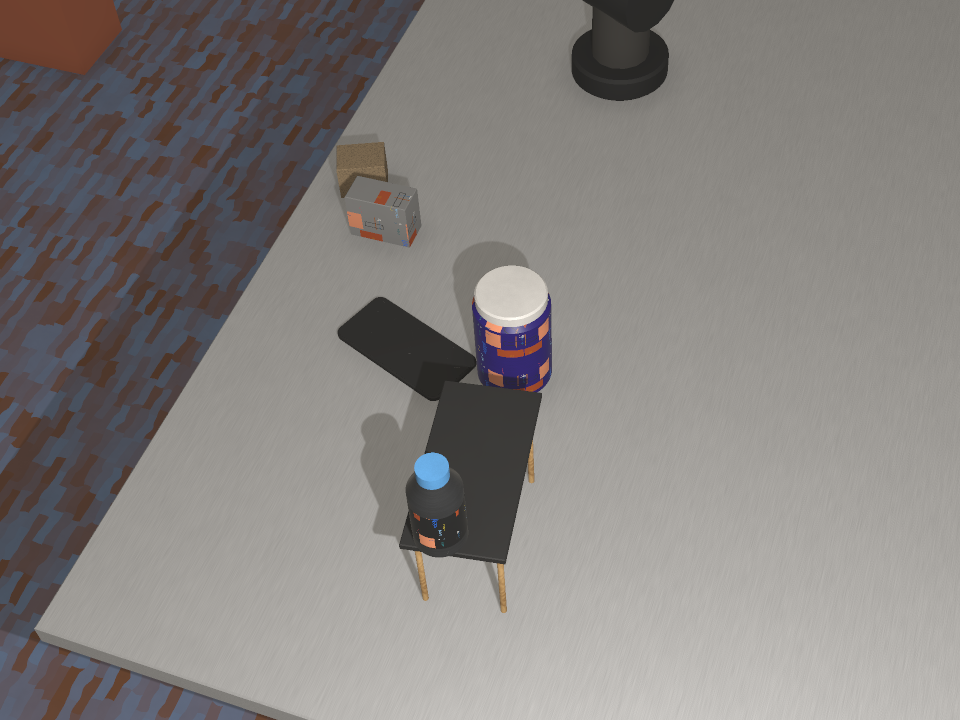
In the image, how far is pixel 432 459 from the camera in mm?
1170

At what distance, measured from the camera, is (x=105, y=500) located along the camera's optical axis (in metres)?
2.257

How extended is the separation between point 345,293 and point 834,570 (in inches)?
25.62

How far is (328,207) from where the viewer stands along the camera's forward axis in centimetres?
171.6

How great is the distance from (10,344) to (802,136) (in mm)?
1501

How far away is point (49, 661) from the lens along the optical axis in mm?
2074

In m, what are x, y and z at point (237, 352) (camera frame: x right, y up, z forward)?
(-0.282, 0.009, 1.571)

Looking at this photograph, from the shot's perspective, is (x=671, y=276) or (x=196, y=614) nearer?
(x=196, y=614)

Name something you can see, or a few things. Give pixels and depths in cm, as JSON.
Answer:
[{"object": "box", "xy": [360, 163], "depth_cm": 169.3}]

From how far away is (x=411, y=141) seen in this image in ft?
5.864

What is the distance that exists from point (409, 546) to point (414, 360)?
0.343 metres

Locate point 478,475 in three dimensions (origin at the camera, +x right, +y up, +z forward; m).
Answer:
(-0.001, -0.110, 1.287)

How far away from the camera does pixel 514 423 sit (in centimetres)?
132.4

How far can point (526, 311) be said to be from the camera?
1406 mm

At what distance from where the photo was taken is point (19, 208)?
2717mm

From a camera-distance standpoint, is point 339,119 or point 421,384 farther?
point 339,119

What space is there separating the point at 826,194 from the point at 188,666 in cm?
95.1

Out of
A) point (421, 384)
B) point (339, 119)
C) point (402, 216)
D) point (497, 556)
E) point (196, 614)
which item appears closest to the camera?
point (497, 556)
